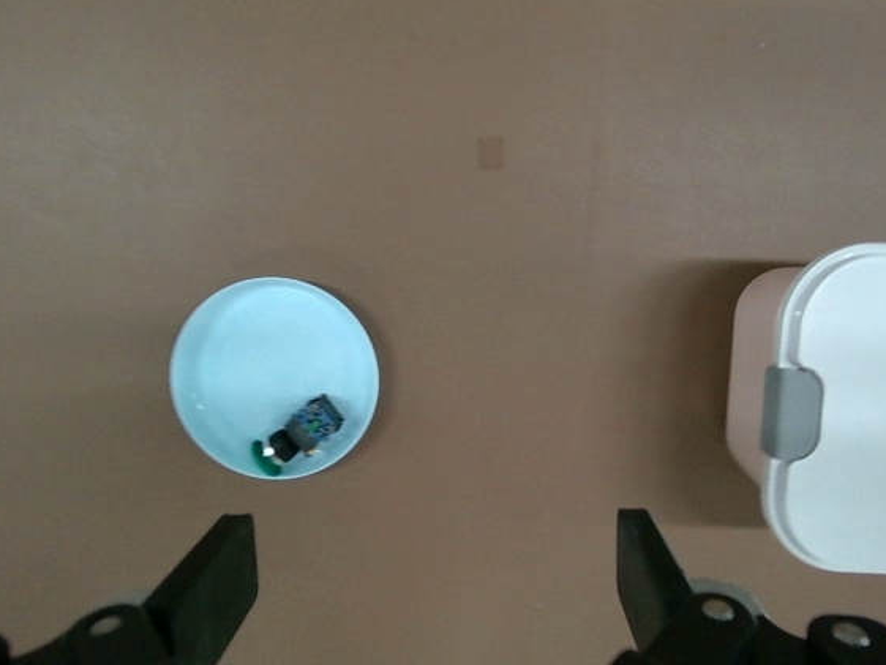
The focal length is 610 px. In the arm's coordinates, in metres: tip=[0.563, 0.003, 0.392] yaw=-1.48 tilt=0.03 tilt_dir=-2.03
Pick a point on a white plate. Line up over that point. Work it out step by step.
White plate: at (269, 345)
Spot straight below the gripper: (457, 315)
Gap right in the image ≈ -0.175 m
Gap up in the image ≈ -0.023 m
Image right, in the arm's axes = (cos(yaw), sin(yaw)) = (cos(-1.48), sin(-1.48)) = (0.091, -0.996)
Image up, in the arm's axes = (-sin(yaw), cos(yaw)) = (0.996, 0.091)
Move = gap right × image right + gap up × image up = -0.175 × (0.091, -0.996) + (-0.023) × (0.996, 0.091) = (-0.039, 0.172) m
New position = tip + move = (0.563, 0.003) + (-0.039, 0.172) = (0.524, 0.175) m
Distance to move = √((-0.039)² + 0.172²) = 0.176 m
Lined up to begin with (within 0.02 m)? 0.176 ≥ 0.02, so no
